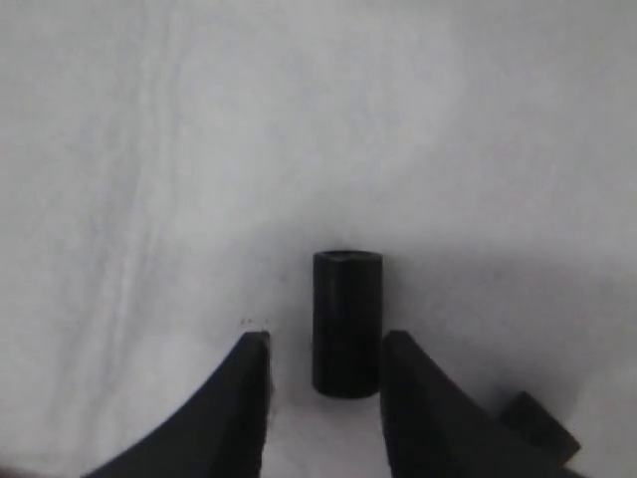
camera-to-point (85, 38) distance:
5.4 in.
point (44, 26) distance from point (127, 339):
3.6 in.
camera depth of point (44, 26):
5.3 in.
